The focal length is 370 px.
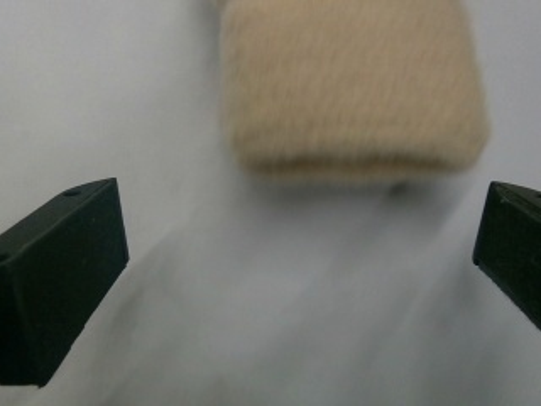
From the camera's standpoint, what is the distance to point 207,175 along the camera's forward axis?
0.411 ft

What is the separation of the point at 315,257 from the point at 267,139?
1.70 inches

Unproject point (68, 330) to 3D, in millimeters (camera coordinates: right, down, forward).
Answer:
(-37, 23, 67)

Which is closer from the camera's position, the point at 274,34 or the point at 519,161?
the point at 274,34

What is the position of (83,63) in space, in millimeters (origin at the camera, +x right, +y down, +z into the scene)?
(-72, -54, 143)

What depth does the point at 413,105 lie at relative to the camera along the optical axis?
0.303 feet

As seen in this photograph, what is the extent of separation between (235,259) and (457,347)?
0.070m

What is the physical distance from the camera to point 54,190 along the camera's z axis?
0.400ft

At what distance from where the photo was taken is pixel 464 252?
117mm

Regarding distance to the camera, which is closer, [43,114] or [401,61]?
[401,61]

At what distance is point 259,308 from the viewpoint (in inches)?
4.28

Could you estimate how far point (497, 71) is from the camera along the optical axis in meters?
0.146

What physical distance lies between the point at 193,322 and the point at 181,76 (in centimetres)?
9.1

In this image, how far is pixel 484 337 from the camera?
0.349 feet

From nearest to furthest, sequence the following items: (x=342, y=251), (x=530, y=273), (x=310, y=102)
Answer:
(x=530, y=273) < (x=310, y=102) < (x=342, y=251)

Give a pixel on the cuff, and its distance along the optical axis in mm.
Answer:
[354, 88], 91 mm

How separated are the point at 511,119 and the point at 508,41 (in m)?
0.040

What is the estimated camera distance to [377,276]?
113mm
